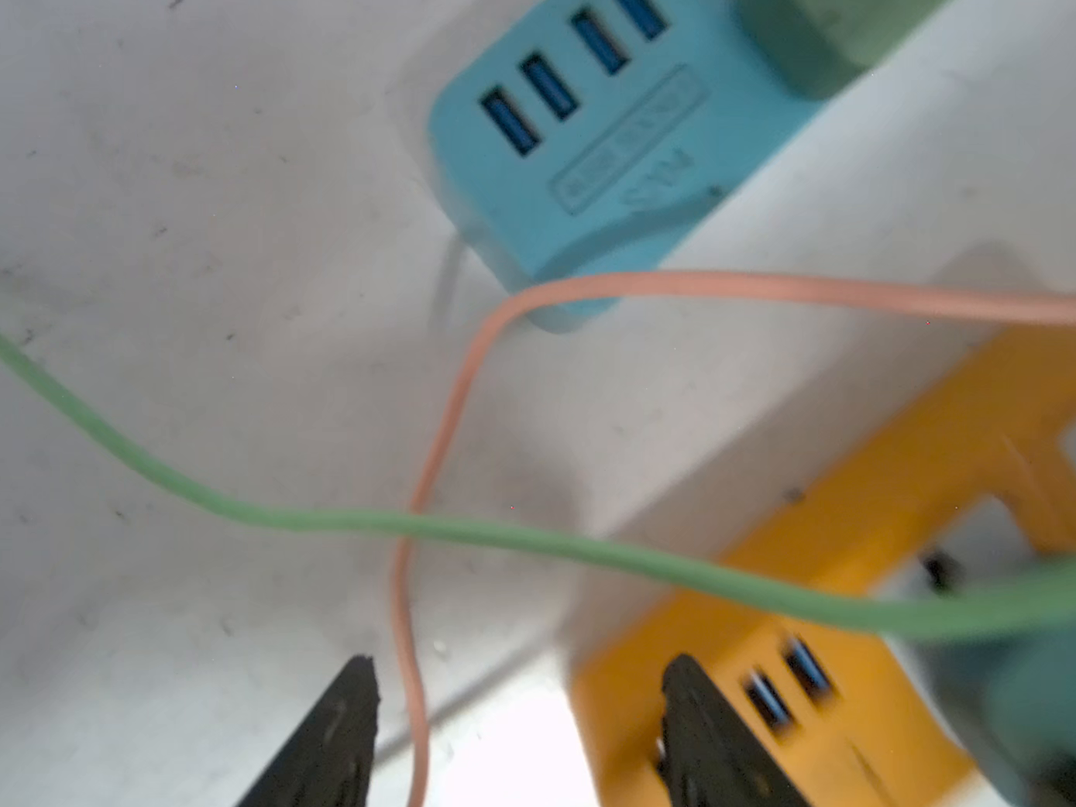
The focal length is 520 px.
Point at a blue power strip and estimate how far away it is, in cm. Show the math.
Pixel: (626, 107)
Opposite edges: (518, 21), (695, 224)
Size in the image = sqrt((695 - 518)**2 + (224 - 21)**2) = 269 px
Real size ~ 4.7 cm
Distance from the camera = focal length * real size / size in the image = 520 * 4.7 / 269 = 9.1 cm
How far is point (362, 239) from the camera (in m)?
0.123
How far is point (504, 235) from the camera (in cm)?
9.5
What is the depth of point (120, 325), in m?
0.119
